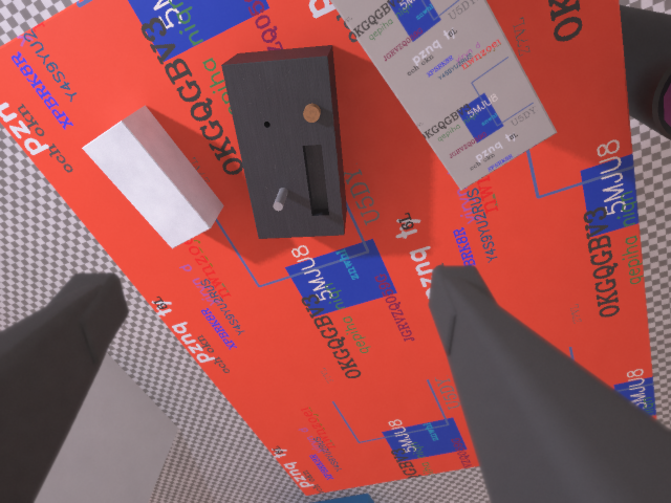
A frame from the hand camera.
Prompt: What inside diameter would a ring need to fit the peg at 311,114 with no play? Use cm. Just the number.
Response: 1.3

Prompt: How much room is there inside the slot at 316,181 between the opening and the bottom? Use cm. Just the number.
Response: 1.3

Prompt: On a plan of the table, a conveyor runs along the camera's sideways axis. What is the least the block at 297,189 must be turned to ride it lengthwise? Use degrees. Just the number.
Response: 85

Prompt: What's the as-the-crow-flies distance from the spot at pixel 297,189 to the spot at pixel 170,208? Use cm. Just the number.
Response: 12.3

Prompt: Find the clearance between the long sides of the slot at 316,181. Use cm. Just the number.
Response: 1.6

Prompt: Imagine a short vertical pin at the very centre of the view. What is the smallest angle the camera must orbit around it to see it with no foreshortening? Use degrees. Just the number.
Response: 57

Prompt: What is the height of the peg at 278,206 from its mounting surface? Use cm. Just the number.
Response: 2.9

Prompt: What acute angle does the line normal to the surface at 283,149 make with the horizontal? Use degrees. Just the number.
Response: 90

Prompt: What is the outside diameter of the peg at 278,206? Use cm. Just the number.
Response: 0.8

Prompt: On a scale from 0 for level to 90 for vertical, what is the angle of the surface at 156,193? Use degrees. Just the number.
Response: 0

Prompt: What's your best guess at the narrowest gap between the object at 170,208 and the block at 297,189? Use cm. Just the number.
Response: 4.5

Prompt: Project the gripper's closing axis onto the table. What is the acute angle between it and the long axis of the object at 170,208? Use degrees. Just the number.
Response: 60

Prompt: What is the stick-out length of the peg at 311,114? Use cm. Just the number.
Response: 0.7

